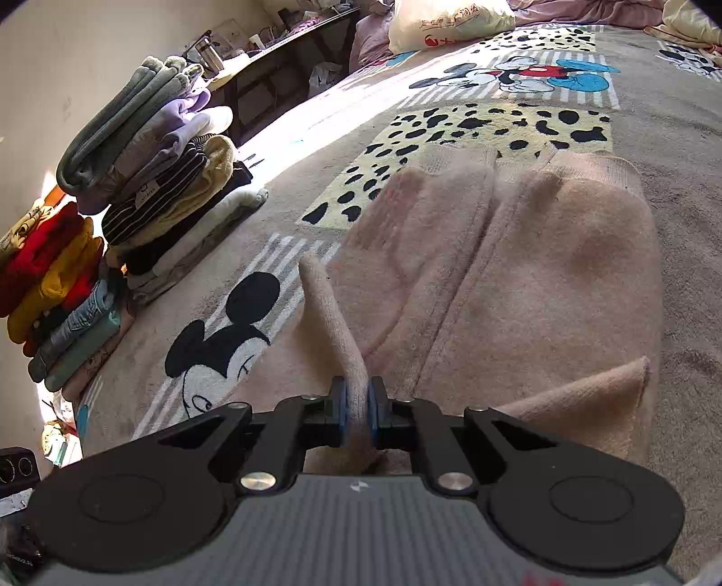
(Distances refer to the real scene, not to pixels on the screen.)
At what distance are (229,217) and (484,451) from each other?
0.45m

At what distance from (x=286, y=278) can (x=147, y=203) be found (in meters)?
0.24

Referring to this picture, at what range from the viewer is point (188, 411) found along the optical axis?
0.26 meters

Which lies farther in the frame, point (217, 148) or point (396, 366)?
point (217, 148)

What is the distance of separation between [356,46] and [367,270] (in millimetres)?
1283

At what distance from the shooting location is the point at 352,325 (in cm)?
20.7

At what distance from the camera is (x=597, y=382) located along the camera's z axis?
10.8 centimetres

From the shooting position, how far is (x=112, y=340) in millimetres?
401

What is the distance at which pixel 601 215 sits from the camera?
15.7cm

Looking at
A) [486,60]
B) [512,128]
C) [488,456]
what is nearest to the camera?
[488,456]

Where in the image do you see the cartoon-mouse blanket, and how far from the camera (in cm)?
(216, 342), 29.4 cm

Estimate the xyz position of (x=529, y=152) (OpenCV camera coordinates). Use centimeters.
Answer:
(16.1, -14.3, 26.2)

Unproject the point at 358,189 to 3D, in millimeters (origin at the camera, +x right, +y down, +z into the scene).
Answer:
(1, -125, 351)

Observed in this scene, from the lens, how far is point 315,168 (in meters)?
0.44

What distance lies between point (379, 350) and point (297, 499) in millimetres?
136

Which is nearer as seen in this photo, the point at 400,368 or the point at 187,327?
the point at 400,368

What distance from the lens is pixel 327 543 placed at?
42 millimetres

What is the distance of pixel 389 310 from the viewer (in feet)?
0.66
